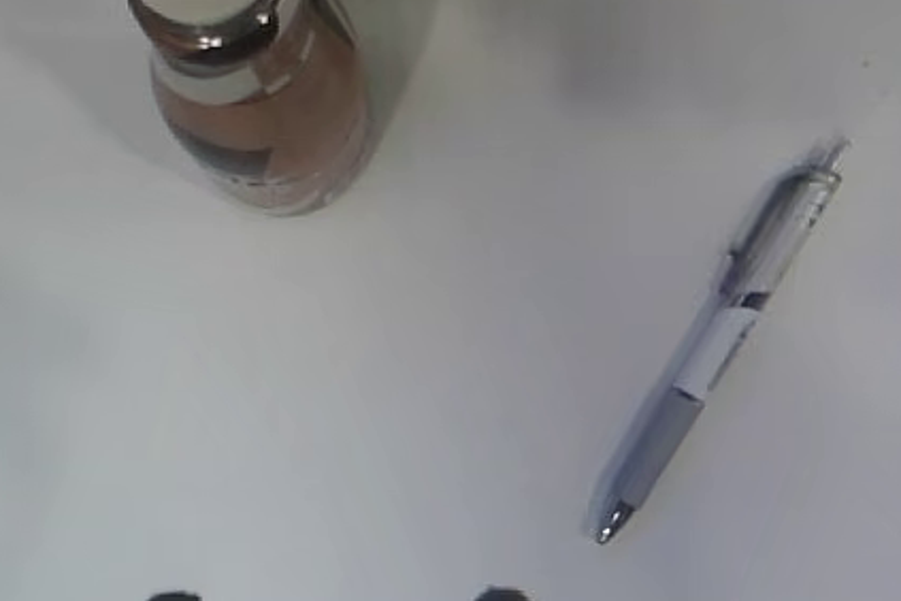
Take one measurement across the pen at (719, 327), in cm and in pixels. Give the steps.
Real size ≈ 14.7 cm
Endpoints: (596, 530), (833, 141)
Size in pixels = √((833 - 596)² + (530 - 141)²) = 456 px
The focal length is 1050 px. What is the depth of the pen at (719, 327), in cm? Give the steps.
Distance from the camera = focal length · real size / size in pixels = 1050 · 14.7 / 456 = 33.8 cm
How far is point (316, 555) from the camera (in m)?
0.36
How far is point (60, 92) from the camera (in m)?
0.37
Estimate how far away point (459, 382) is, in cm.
35.4
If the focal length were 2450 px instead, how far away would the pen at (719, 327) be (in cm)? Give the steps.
Distance from the camera = focal length · real size / size in pixels = 2450 · 14.7 / 456 = 79.0 cm
